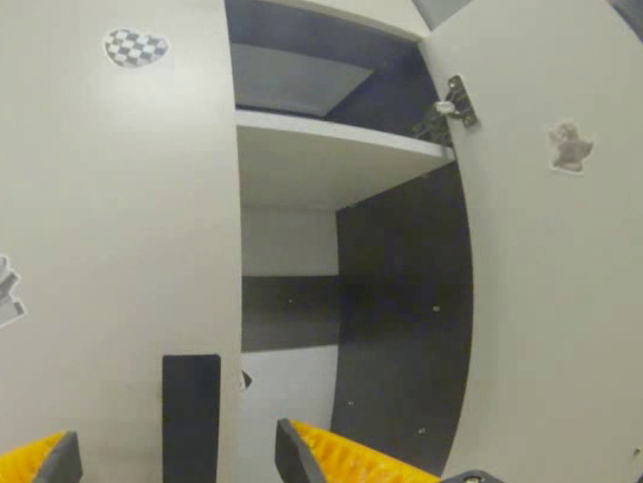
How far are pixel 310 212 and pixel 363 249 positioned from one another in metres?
0.106

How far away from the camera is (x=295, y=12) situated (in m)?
0.328

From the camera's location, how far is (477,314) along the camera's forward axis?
14.76 inches

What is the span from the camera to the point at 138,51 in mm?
224

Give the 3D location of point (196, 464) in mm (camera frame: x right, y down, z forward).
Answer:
(-51, 131, 157)

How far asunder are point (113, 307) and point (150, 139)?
0.405 feet

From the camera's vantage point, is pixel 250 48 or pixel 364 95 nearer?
pixel 250 48

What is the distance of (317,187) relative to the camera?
46.8 cm

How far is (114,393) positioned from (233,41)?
398 millimetres

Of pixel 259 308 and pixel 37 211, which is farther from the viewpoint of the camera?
pixel 259 308

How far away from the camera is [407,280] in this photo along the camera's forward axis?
1.573 ft

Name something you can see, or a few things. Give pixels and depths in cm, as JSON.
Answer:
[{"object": "pale shelf", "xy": [329, 154], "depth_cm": 36.0}, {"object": "dark vertical handle", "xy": [191, 445], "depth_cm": 15.8}]

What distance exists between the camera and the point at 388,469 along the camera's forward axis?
0.353 feet

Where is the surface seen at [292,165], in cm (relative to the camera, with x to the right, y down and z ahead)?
(-2.6, -8.6, 38.1)

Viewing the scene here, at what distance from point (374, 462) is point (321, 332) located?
47.5 centimetres

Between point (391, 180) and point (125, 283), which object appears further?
point (391, 180)

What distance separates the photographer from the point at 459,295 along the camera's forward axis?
1.321ft

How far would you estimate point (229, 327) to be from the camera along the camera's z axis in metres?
0.221
